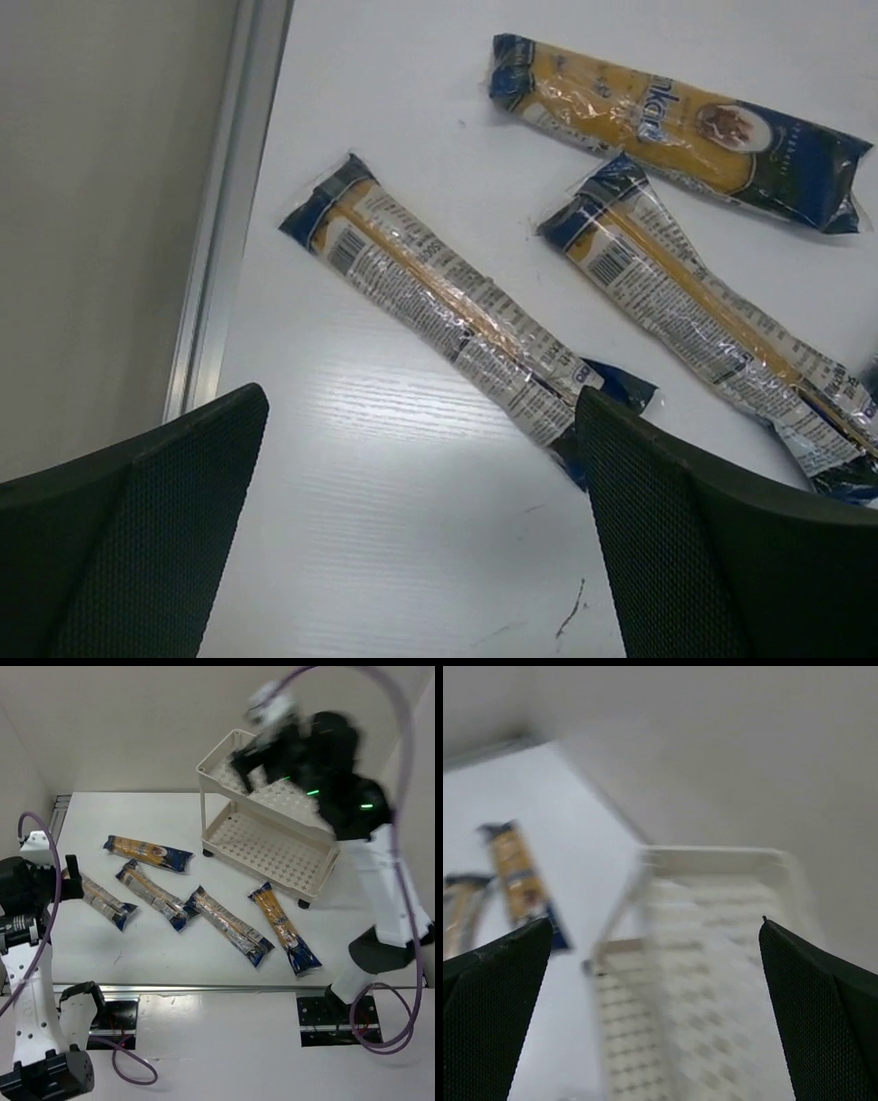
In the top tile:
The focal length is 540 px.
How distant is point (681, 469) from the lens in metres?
0.087

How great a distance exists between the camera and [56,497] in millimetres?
72

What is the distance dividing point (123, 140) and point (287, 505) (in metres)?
0.290

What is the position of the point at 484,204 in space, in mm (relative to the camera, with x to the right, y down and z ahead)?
(35, -99, 407)

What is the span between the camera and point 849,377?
1.128 feet

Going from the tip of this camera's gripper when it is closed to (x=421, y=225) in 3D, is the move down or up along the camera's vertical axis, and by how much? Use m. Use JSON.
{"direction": "up", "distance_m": 0.092}

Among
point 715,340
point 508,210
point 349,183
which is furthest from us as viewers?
point 508,210

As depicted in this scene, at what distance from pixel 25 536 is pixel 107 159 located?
15.58 inches

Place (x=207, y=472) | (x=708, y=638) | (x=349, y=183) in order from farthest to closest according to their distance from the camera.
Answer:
(x=349, y=183) > (x=207, y=472) > (x=708, y=638)

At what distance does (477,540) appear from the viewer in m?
0.360

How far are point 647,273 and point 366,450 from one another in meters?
0.225

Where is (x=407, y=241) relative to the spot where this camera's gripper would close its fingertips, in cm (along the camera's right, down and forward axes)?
(-1.6, -8.0, 21.7)

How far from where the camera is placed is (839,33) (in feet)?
1.383

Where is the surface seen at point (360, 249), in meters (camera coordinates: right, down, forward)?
(-0.054, -0.058, 0.368)

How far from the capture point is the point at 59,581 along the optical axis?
0.070 meters

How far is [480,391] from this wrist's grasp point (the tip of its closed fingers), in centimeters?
23.4

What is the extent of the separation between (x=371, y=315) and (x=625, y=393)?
184mm

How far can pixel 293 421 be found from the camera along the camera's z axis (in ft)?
1.252

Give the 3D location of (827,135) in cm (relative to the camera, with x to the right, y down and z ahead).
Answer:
(27.3, -14.0, 37.4)

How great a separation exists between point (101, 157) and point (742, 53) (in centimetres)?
49.1

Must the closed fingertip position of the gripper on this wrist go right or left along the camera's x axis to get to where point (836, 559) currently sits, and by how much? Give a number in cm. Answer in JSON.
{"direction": "right", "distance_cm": 4.4}

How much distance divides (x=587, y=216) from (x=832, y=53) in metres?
0.255

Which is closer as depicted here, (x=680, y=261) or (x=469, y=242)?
(x=680, y=261)

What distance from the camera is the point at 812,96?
1.352ft

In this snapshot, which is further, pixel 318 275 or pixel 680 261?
pixel 318 275

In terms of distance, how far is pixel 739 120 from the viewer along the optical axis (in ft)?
1.240

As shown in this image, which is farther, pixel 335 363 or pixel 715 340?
pixel 335 363
